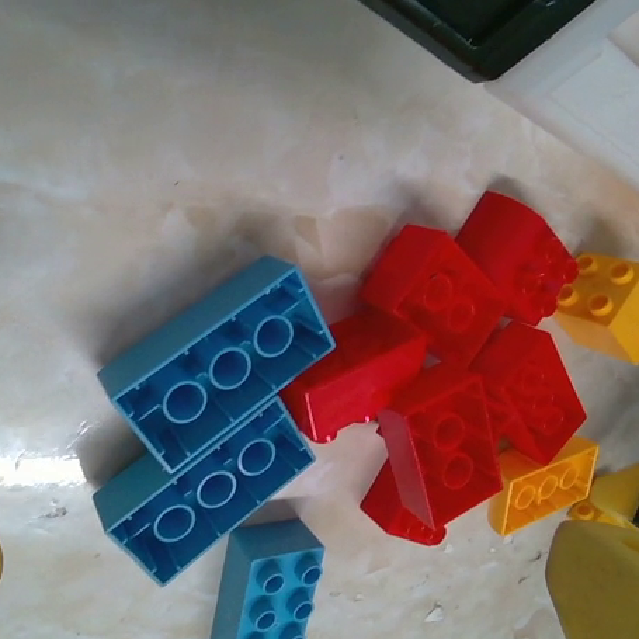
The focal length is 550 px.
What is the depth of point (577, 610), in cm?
8.6
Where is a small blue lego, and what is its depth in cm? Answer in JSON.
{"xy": [165, 518], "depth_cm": 17.1}
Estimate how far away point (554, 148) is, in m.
0.23
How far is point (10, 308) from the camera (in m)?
0.15
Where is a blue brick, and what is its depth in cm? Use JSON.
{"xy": [274, 561], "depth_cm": 19.8}
